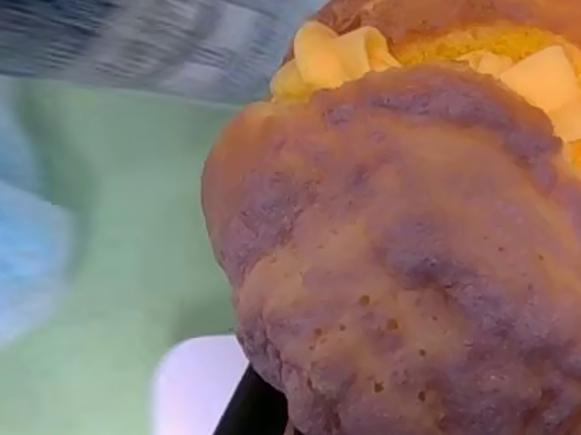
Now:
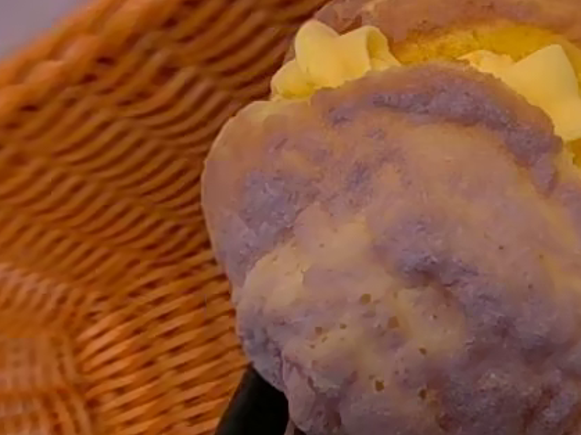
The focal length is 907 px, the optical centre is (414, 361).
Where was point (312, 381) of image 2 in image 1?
moved
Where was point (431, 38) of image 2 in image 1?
moved
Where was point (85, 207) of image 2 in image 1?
out of view
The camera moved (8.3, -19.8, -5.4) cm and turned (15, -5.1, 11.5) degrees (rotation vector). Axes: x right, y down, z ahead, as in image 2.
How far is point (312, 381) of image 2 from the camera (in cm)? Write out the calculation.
Match in image 1: it moved, so can't triangulate
Estimated depth ≈ 9.6 cm
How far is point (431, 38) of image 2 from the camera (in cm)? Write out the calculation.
Match in image 1: it moved, so can't triangulate
Estimated depth ≈ 10.7 cm
